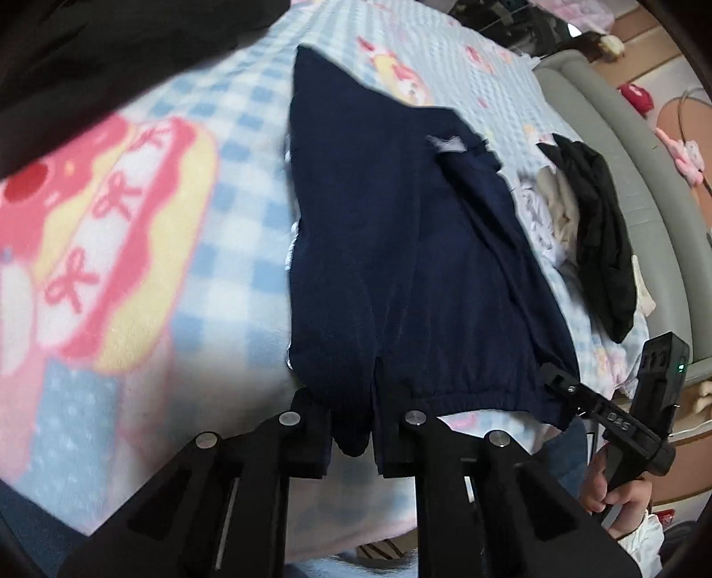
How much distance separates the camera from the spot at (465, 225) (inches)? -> 7.2 inches
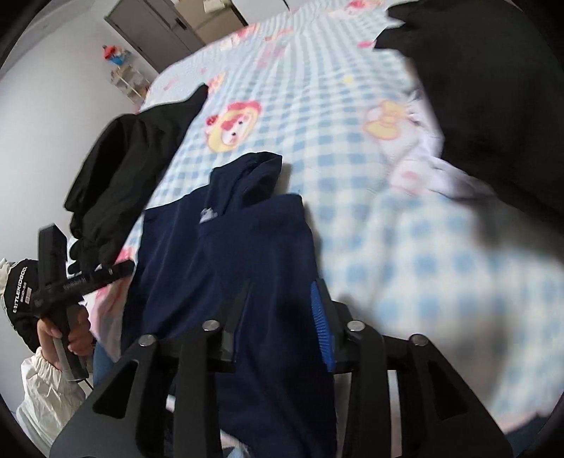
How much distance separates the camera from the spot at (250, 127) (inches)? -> 11.3 inches
